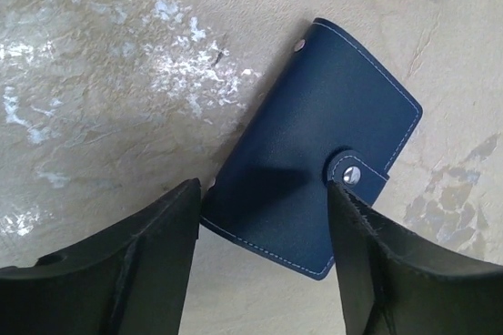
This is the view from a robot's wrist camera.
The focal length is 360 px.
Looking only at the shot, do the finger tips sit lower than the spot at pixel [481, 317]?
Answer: No.
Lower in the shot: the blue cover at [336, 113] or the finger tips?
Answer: The finger tips.
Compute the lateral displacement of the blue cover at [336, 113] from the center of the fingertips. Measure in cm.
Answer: 3.1 cm right.
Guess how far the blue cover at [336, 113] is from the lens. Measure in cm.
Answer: 15.3 cm.
